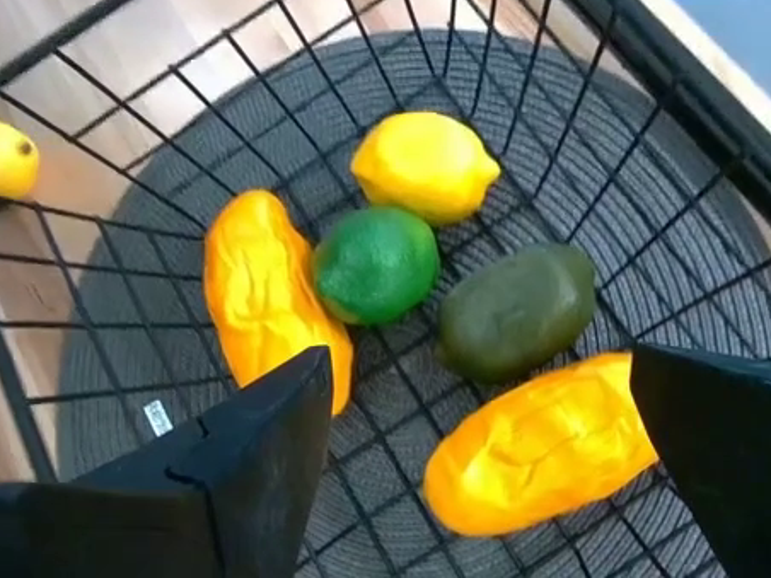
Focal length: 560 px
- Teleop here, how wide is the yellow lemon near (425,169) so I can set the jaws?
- 6.3 centimeters.
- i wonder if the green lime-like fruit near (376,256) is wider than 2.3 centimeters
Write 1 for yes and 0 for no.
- 1
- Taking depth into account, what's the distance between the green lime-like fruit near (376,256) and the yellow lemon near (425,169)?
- 4.5 centimeters.
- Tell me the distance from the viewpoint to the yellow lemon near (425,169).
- 24.8 centimeters.
